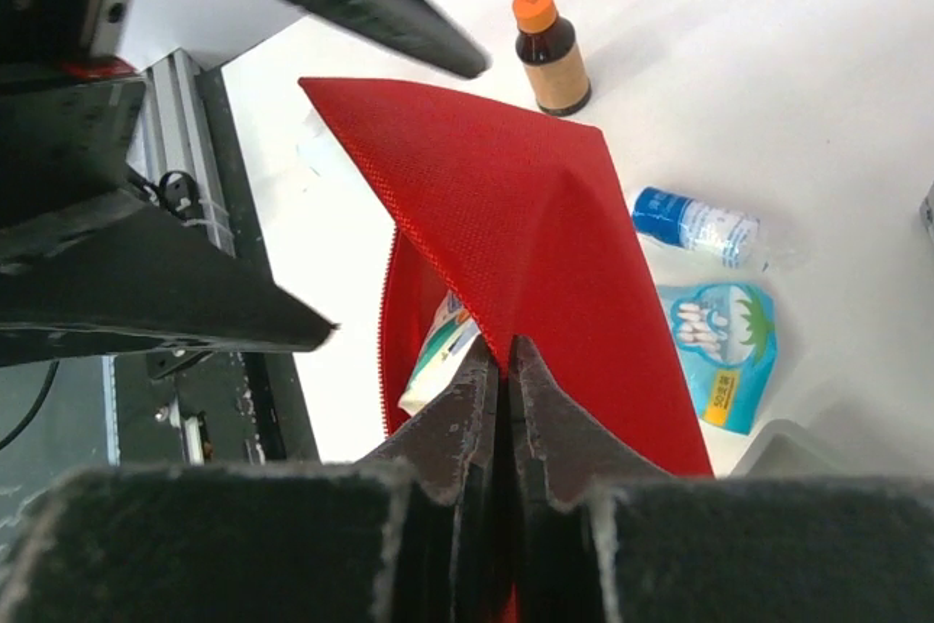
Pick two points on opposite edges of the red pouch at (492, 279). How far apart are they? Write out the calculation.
True size ~ 8.0 cm
Edge pixels: (382, 307), (638, 242)
Size in pixels = sqrt((638 - 382)**2 + (307 - 242)**2) = 264 px
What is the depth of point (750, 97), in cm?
45.0
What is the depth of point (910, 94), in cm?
41.3
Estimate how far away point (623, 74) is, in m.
0.49
